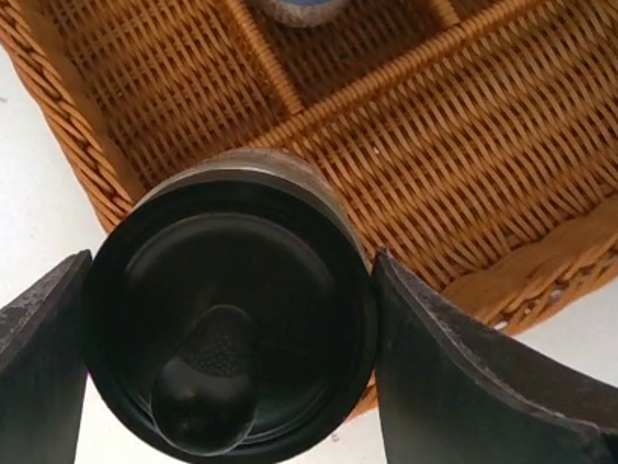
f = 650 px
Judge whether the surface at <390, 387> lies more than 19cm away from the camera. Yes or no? no
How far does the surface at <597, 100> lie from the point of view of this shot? ~36.2cm
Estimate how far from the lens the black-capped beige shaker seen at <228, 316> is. ~12.4cm
